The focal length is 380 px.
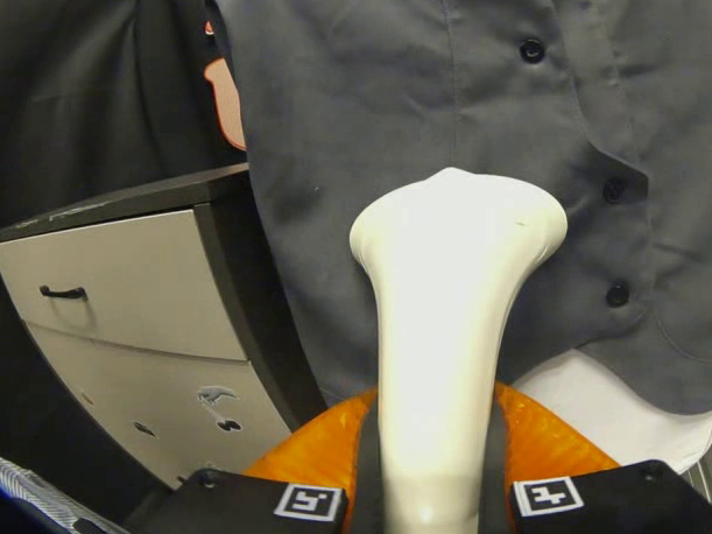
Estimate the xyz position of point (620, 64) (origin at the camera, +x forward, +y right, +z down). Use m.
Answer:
(0.156, 0.153, -0.139)

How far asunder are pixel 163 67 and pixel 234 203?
43.00 inches

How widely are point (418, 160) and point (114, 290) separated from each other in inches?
12.59

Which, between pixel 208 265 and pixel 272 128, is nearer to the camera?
pixel 272 128

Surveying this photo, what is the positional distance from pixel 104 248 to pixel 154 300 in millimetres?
79

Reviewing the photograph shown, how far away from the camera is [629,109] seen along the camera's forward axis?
0.534ft

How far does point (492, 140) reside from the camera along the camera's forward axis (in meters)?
0.200

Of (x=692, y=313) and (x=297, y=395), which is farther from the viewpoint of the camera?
(x=297, y=395)

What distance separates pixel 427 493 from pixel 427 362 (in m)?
0.048

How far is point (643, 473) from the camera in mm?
57

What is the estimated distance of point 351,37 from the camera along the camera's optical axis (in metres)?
0.203

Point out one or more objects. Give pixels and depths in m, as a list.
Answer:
- pale drawer cabinet (141, 310): 0.324 m
- grey shirt (492, 100): 0.192 m
- small square black-and-white marker (310, 501): 0.069 m

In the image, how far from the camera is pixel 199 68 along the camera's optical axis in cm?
95.3

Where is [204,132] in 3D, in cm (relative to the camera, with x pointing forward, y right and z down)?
(105.8, -49.2, -45.7)

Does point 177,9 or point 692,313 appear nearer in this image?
point 692,313

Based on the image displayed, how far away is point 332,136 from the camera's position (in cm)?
22.6

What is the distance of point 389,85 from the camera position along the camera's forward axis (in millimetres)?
207

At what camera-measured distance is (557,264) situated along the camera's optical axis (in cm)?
20.6
